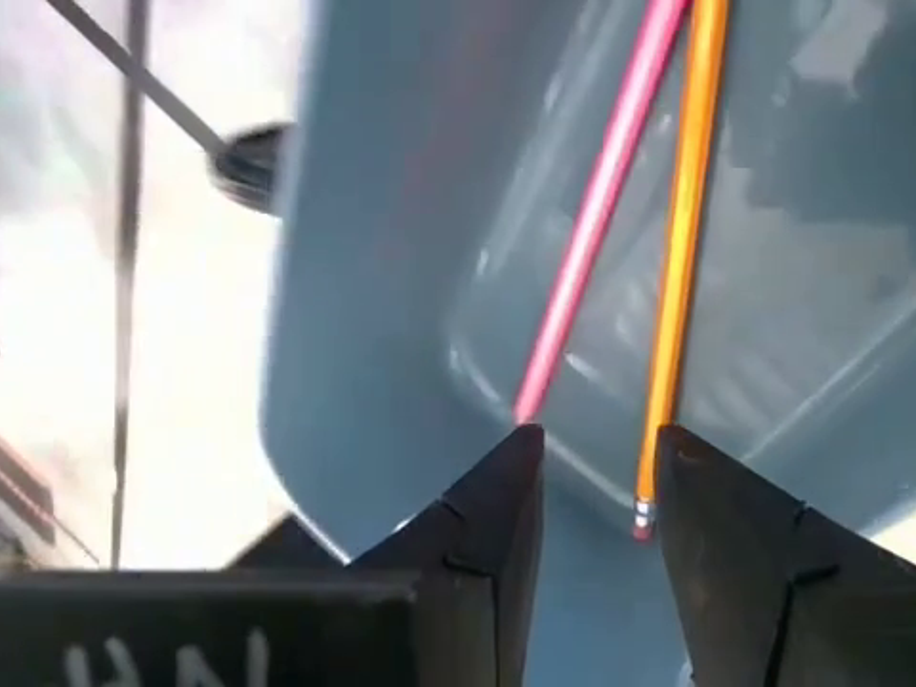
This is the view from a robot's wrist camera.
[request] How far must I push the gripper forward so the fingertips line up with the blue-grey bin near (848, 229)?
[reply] 5.6 centimeters
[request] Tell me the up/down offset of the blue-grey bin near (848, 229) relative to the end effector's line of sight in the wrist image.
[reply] Up 3.2 centimeters
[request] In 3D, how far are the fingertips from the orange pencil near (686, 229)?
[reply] 7.9 centimeters
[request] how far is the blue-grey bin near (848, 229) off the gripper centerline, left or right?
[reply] Right 6.3 centimeters
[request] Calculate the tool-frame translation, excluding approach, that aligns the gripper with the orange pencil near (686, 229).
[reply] Right 2.6 centimeters / up 2.9 centimeters
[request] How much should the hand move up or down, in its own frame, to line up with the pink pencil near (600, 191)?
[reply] Up 3.8 centimeters
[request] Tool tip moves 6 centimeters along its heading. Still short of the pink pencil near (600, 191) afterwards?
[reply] Yes
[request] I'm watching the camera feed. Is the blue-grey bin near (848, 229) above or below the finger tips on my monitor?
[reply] Above
